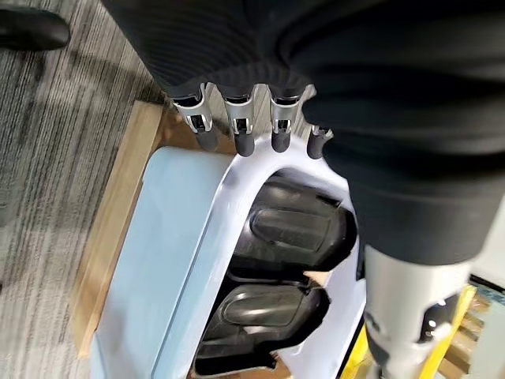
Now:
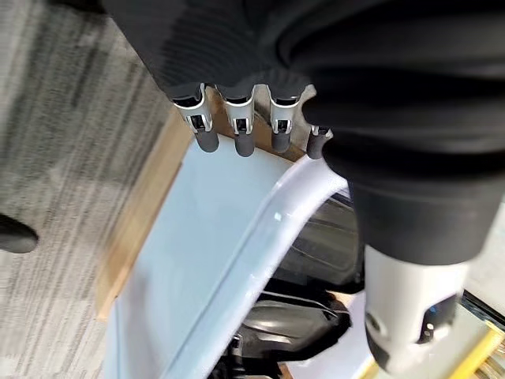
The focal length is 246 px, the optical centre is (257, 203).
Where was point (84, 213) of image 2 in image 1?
[47, 252]
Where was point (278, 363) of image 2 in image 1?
[271, 353]
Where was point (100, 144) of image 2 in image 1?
[53, 177]
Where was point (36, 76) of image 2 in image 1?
out of view
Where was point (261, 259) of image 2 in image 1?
[226, 239]
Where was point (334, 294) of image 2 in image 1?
[309, 273]
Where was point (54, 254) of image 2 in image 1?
[21, 301]
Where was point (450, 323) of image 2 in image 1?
on the gripper
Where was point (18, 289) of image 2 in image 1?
out of view
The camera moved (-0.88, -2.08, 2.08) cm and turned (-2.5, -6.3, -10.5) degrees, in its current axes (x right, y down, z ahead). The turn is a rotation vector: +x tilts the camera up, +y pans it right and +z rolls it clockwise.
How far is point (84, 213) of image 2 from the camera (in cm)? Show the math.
Same point in image 1: (47, 252)
Lens distortion: small
Corrected for the turn = (47, 252) rotated by (2.5, 6.3, 10.5) degrees = (87, 204)
Parallax in y = 204 − 213 = -9 px, too small to triangulate
Depth ≈ 55.2 cm
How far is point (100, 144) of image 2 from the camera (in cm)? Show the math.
Same point in image 1: (53, 177)
Lens distortion: small
Corrected for the turn = (53, 177) rotated by (2.5, 6.3, 10.5) degrees = (102, 137)
Parallax in y = 137 − 144 = -7 px, too small to triangulate
Depth ≈ 50.4 cm
